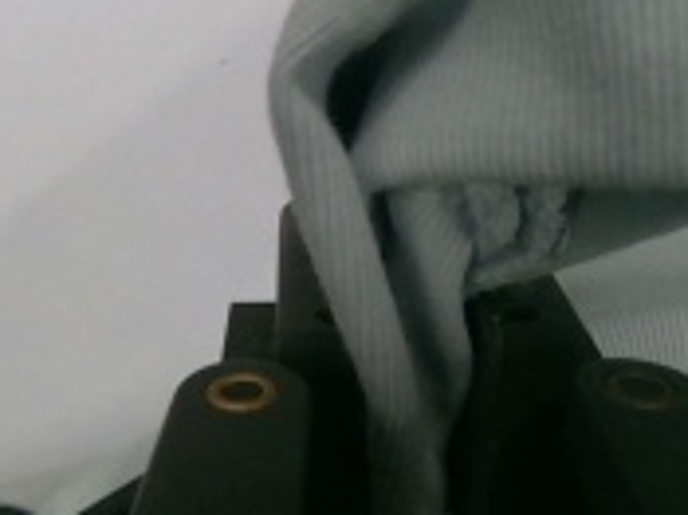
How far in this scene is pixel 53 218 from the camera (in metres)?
0.340

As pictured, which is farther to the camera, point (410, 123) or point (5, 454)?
point (5, 454)

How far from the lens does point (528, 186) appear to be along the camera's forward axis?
8.7cm

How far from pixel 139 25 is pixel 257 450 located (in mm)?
312

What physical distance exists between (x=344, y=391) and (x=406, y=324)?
0.034ft

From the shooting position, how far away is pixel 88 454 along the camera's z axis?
1.090 ft

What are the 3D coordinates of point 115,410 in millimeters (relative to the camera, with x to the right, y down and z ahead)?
(-90, 60, 334)

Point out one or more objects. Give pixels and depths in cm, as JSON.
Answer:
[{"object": "garment", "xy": [627, 33], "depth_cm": 7.2}]

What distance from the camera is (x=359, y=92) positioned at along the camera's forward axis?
86 mm

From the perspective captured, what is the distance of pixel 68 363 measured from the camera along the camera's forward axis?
0.335 m

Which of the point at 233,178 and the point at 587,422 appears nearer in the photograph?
the point at 587,422

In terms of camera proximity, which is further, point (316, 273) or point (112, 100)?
point (112, 100)

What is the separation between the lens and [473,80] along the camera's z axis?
0.080 metres

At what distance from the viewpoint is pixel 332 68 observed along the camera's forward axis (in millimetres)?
79

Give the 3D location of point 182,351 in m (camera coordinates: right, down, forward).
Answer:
(-0.064, 0.037, 0.337)

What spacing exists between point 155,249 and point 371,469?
26.7cm

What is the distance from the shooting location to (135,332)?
33.7 cm
